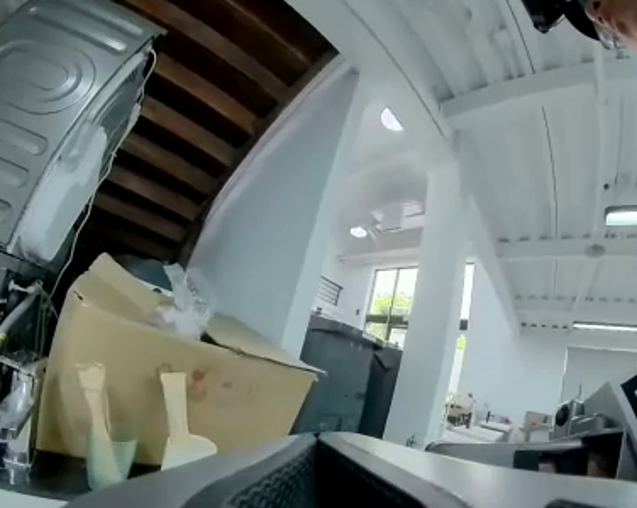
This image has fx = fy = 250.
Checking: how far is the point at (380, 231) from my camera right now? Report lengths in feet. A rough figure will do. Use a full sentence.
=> Seen from the camera, the point at (380, 231) lies at a depth of 11 ft.
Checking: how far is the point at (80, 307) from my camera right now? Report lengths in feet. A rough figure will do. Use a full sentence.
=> Seen from the camera, the point at (80, 307) lies at a depth of 1 ft.
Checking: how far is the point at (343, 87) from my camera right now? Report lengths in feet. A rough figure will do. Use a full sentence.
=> Seen from the camera, the point at (343, 87) lies at a depth of 5 ft.
